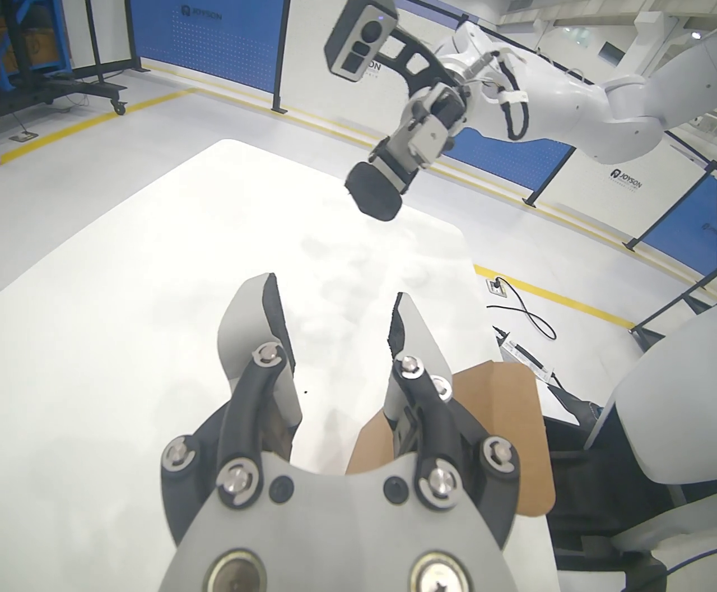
How far is the point at [561, 187] located from the point at [462, 144]?
1. 86 cm
2. 125 cm
3. 59 cm
2
From where this photo was taken, how far away is the point at [461, 199]?
1. 158 cm
2. 244 cm
2
The point at [533, 146] closer than the point at [121, 342]?
1. No
2. Yes
1
